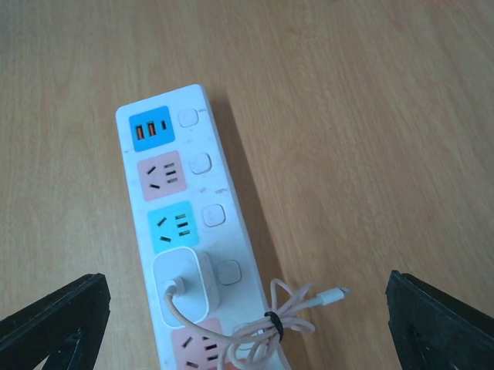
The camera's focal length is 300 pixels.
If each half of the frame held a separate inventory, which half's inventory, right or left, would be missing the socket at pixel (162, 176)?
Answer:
Right
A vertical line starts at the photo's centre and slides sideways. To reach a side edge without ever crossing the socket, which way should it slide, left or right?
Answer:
Right
